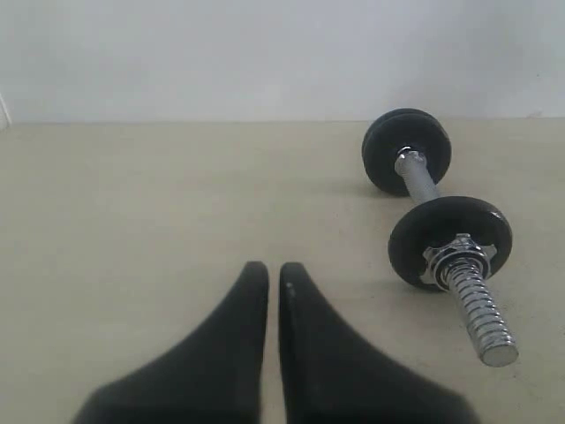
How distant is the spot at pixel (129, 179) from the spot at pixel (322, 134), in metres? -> About 0.232m, straight-line.
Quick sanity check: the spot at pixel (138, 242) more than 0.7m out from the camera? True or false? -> false
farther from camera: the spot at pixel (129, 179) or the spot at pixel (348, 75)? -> The spot at pixel (348, 75) is farther.
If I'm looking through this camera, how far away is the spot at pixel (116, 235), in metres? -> I'd estimate 0.379m.
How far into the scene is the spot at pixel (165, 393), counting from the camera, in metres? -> The spot at pixel (165, 393) sits about 0.064m away.
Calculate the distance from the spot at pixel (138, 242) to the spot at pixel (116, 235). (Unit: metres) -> Somewhere around 0.024m.
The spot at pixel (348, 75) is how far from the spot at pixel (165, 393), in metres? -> It comes to 0.504m.
